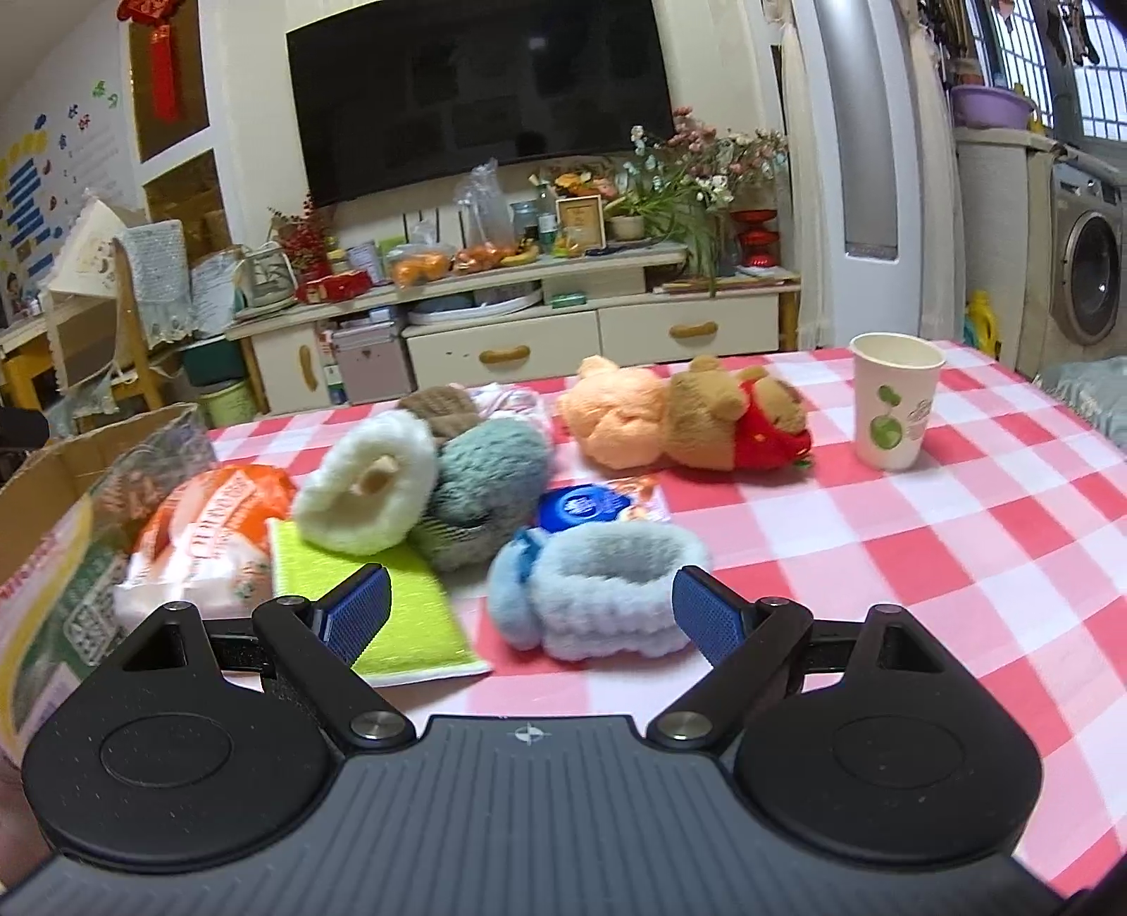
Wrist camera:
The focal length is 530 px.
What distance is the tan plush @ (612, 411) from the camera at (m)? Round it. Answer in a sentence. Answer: The z-distance from the camera to the tan plush @ (612, 411) is 0.33 m.
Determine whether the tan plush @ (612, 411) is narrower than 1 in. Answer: nope
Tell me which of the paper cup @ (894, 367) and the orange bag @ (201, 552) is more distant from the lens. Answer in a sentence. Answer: From the camera's viewpoint, the farther of the paper cup @ (894, 367) and the orange bag @ (201, 552) is the paper cup.
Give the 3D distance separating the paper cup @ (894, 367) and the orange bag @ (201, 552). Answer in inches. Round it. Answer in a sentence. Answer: Taking depth into account, the paper cup @ (894, 367) and the orange bag @ (201, 552) are 15 in apart.
